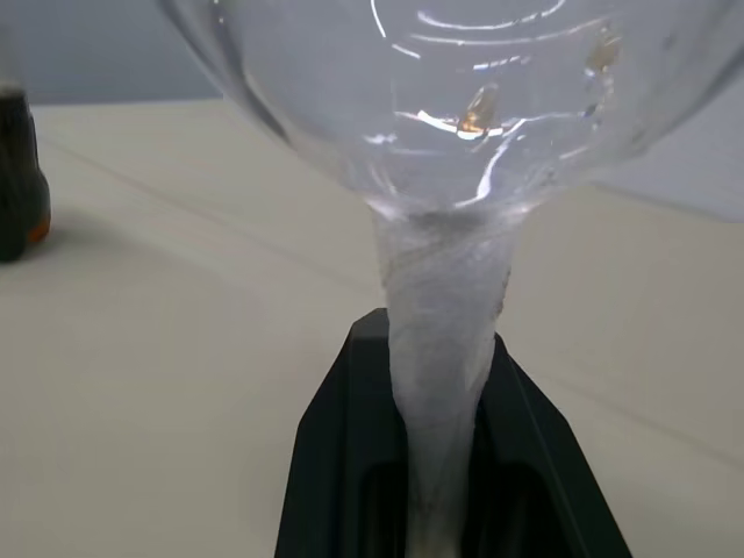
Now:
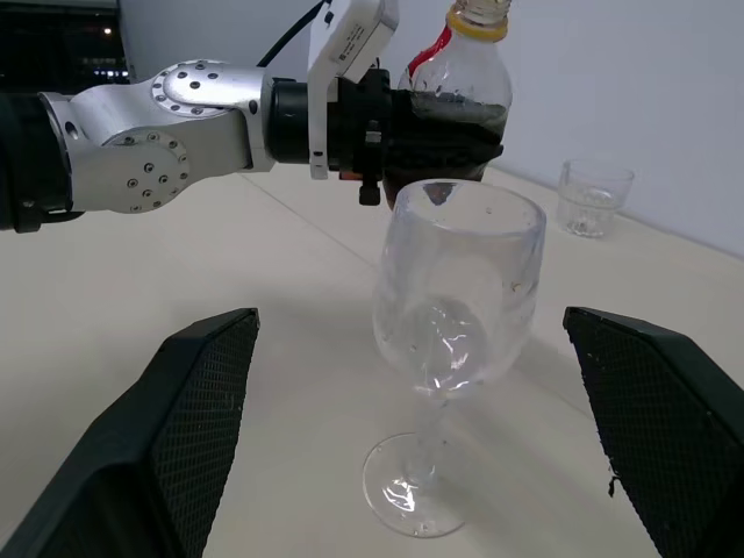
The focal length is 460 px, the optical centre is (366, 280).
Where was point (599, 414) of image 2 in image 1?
on the gripper
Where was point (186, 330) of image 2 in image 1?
on the gripper
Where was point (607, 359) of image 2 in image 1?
on the gripper
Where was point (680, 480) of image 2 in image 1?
on the gripper
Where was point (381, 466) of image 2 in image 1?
out of view
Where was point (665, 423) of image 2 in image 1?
on the gripper
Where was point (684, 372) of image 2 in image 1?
on the gripper
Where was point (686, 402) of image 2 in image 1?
on the gripper
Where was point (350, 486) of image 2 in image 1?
out of view
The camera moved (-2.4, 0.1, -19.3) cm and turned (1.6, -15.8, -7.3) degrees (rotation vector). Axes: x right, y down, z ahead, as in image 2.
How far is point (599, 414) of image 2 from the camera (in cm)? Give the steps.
Same point in image 1: it moves with the camera, so can't triangulate
Depth by eye ≈ 8.9 cm
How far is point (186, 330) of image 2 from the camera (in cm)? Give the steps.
Same point in image 1: it moves with the camera, so can't triangulate
Depth by eye ≈ 8.6 cm
